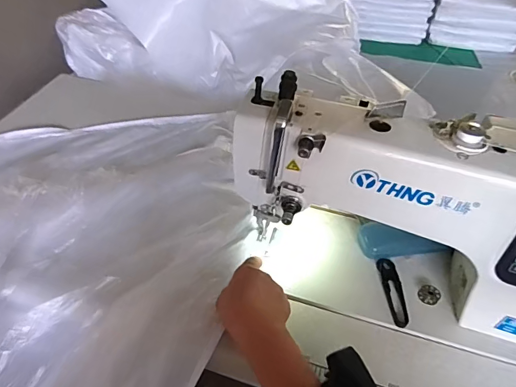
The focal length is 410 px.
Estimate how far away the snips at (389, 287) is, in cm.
54.5
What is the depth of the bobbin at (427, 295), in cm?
54.1
